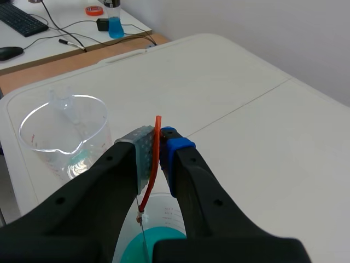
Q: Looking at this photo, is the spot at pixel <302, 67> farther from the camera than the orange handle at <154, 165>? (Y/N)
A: Y
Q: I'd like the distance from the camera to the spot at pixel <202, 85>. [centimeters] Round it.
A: It's 45cm away.
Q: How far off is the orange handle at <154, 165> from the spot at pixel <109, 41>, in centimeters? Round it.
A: I'd say 96cm.
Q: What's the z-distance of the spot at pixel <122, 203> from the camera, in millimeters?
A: Depth: 92mm.
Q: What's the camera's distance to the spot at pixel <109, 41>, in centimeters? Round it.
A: Close to 94cm.
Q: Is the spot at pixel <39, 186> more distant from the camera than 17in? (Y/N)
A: N
